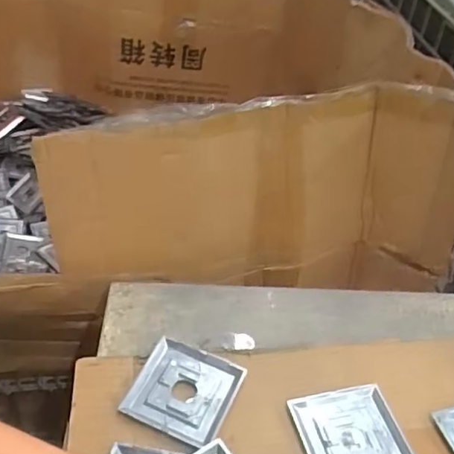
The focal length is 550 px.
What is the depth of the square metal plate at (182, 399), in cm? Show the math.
Edges: (140, 369), (228, 412)
Physical size ≈ 9.1 cm
Size in the image = sqrt((228 - 140)^2 + (412 - 369)^2) = 98 px
Depth = focal length * physical size / size in the image = 550 * 9.1 / 98 = 51.1 cm
